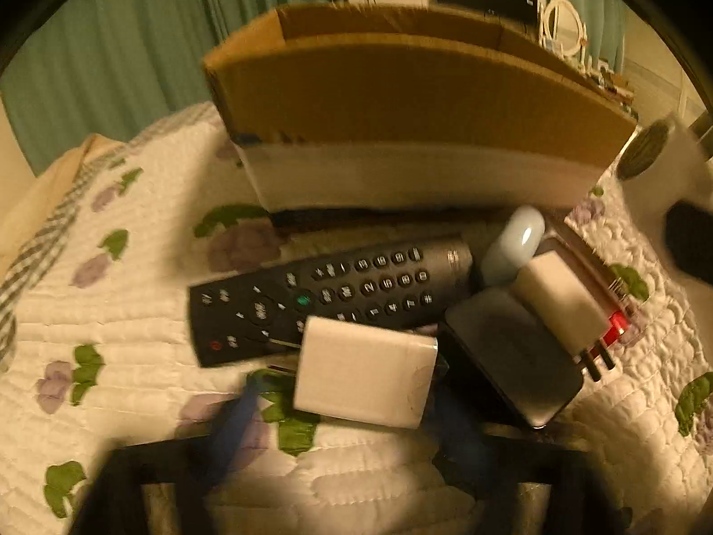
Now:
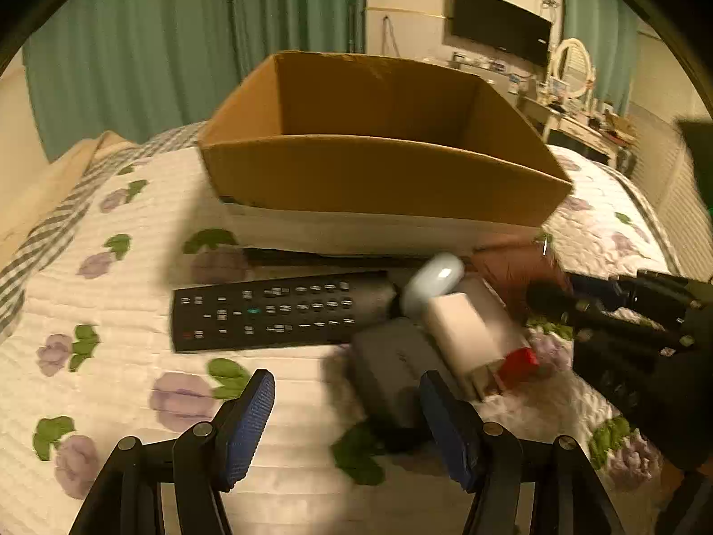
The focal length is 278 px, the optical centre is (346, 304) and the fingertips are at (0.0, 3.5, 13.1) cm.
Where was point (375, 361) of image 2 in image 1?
[478, 346]
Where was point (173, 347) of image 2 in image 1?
[199, 360]
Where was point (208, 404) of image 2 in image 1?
[260, 432]
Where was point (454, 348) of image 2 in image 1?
[561, 319]
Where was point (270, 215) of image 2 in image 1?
[306, 156]
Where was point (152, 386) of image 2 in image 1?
[178, 415]
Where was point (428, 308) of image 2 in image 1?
[524, 274]
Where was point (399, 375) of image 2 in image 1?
[511, 359]
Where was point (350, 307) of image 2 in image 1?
[426, 282]
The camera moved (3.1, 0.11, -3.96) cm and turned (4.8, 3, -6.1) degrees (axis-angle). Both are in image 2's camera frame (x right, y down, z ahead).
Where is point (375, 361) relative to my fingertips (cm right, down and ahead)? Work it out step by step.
Same point in image 1: (478, 346)
Lens distortion: too large to triangulate
Depth by eye ≈ 13.9 cm
Right of the camera = (x - centre x) · depth / focal length = (375 - 346) · 13.9 / 278 = 1.5 cm
Down from the camera = (y - centre y) · depth / focal length = (361 - 304) · 13.9 / 278 = 2.9 cm
From the fingertips = (right, down, depth) - fingertips = (1.5, 2.9, 13.9) - (0.0, 3.5, 13.1) = (1.5, -0.6, 0.8) cm
If I closed now, would that point be between the fingertips? maybe
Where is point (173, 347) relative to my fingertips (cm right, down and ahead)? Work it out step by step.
Same point in image 1: (199, 360)
Lens distortion: too large to triangulate
Depth by eye ≈ 15.6 cm
Right of the camera ≈ -11.4 cm
Down from the camera ≈ 2.8 cm
From the fingertips = (right, down, depth) - fingertips = (-11.4, 2.8, 15.6) - (0.0, 3.5, 13.1) = (-11.4, -0.7, 2.5) cm
If I closed now, would that point be between the fingertips? no
